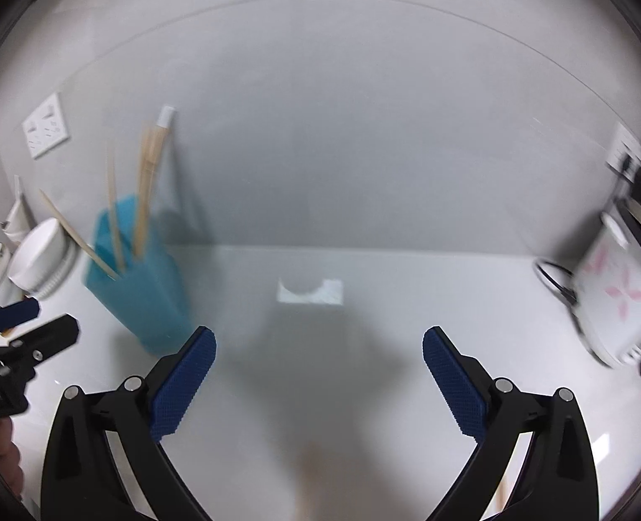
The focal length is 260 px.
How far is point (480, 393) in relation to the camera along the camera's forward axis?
0.063 m

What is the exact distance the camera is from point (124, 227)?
274 millimetres

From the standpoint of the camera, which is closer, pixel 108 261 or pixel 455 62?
pixel 455 62

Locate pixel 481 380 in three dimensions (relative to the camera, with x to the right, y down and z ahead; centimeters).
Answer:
(5.6, 4.2, 6.9)

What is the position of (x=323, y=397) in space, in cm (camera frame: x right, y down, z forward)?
(0.2, 14.0, 23.7)

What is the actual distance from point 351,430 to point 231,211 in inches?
12.06

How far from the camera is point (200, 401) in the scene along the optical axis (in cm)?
22.3

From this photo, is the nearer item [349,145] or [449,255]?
[349,145]

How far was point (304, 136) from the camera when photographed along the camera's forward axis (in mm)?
260

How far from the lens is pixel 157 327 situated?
0.233 m

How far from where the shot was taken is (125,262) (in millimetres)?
229

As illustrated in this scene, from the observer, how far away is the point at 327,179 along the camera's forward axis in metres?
0.299

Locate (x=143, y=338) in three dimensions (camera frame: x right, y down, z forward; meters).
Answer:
(-0.205, 0.091, 0.237)

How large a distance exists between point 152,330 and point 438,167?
0.383m

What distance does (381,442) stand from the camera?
20.1 cm

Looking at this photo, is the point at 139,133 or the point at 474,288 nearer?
the point at 139,133

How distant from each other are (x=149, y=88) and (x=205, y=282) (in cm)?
27.3

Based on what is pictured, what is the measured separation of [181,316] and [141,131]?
9.51 inches

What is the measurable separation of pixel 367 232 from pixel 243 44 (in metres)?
0.287

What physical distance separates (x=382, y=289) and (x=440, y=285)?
3.49 inches

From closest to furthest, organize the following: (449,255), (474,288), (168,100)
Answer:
(168,100), (474,288), (449,255)

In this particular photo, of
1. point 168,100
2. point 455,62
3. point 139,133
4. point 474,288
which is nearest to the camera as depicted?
point 455,62

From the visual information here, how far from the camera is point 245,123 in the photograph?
0.248 meters
